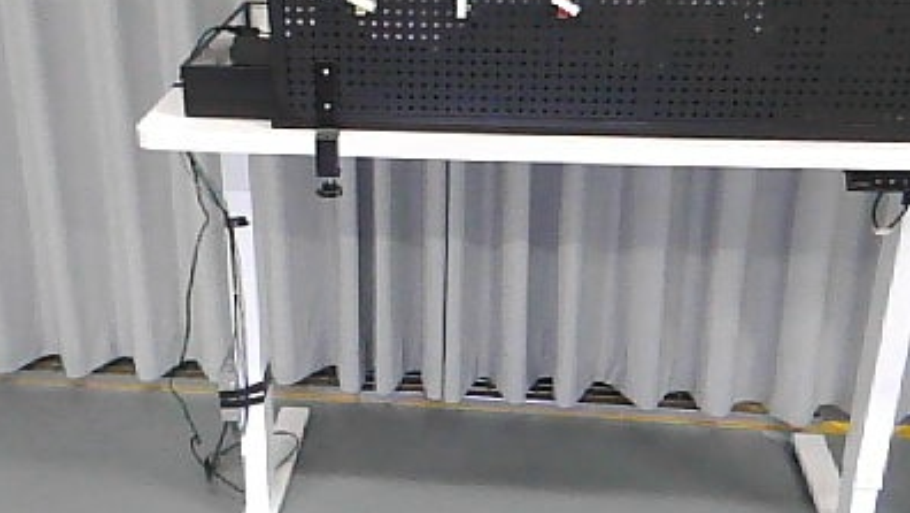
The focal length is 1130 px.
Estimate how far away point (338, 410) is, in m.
2.42
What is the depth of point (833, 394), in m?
2.43
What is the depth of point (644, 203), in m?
2.18
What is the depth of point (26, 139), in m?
2.38
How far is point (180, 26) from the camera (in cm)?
216.1
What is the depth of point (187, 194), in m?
2.34
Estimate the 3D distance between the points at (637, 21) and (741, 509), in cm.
110.9
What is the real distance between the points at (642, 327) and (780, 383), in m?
0.32
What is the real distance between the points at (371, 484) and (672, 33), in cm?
112.8
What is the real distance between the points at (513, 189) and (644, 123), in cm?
74.3
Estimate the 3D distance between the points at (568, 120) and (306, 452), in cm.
106.0
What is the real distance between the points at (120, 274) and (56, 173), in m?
0.27
